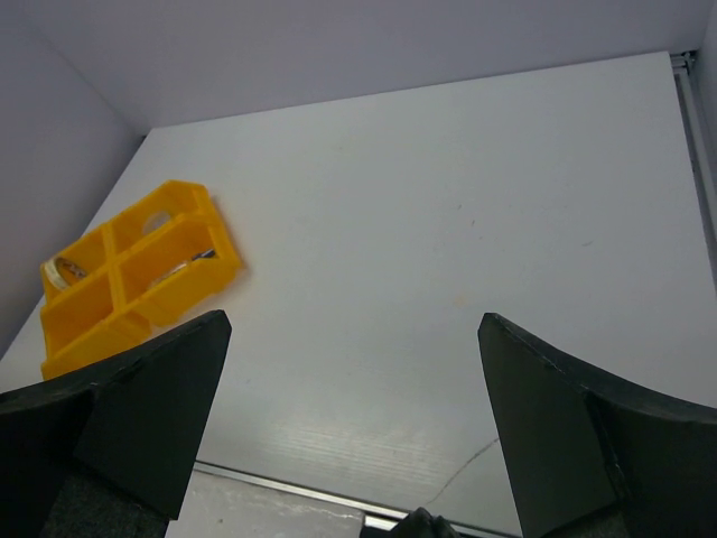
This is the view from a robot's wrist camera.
[request] Not the pixel distance, the real one: how far is pixel (130, 225) from pixel (685, 61)?
[A] 0.957 m
[B] 1.780 m
[C] 3.311 m
[reply] A
[request] How far off is pixel (685, 61) from whoever took this picture?
[A] 0.661 m
[B] 0.952 m
[reply] A
[request] So how far away from us is pixel (486, 417) in this picture?
[A] 0.294 m
[B] 0.474 m
[C] 0.182 m
[D] 0.765 m
[reply] B
[request] What is the depth separation between pixel (458, 311) and pixel (195, 127), the farther of the two?
[A] 0.316 m
[B] 0.471 m
[reply] B
[request] Report the point-to-point distance between pixel (195, 127) and pixel (55, 444).
[A] 0.514 m
[B] 0.246 m
[C] 2.259 m
[D] 1.078 m
[reply] D
[request] How big is the depth gap between pixel (261, 74) and pixel (55, 444)?
[A] 0.813 m
[B] 0.259 m
[C] 1.441 m
[D] 0.459 m
[reply] A
[request] What is the depth value of pixel (130, 225)?
[A] 0.799 m
[B] 1.626 m
[reply] A
